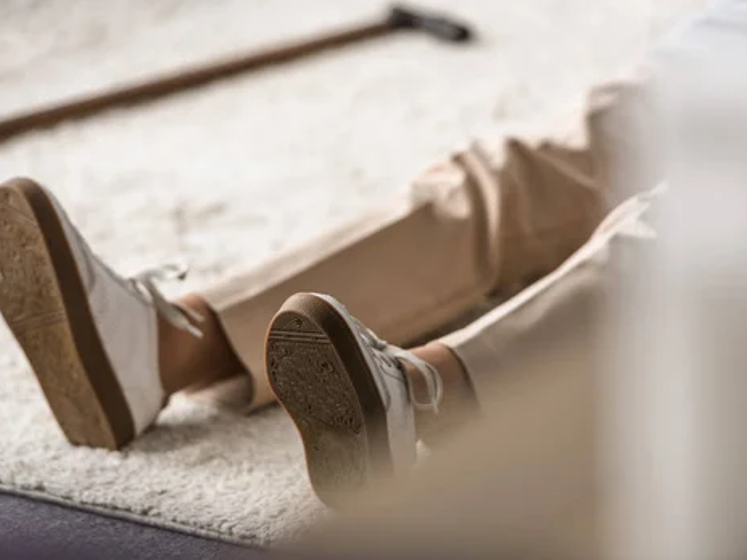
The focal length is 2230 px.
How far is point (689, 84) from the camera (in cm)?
110.7
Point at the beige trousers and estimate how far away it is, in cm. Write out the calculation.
Position in the image: (467, 243)
Endpoints: (232, 346), (647, 166)
Apparent size = √((647 − 232)² + (346 − 166)²) = 452 px
Actual size ≈ 42.1 cm
Depth = focal length × actual size ÷ apparent size = 2230 × 42.1 ÷ 452 = 207.7 cm
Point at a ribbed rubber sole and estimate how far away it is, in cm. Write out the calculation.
Position in the image: (50, 314)
Endpoints: (2, 185), (111, 449)
Apparent size = √((111 − 2)² + (449 − 185)²) = 286 px
Actual size ≈ 24.3 cm
Depth = focal length × actual size ÷ apparent size = 2230 × 24.3 ÷ 286 = 189.5 cm
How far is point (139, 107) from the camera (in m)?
3.043
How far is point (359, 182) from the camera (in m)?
2.677
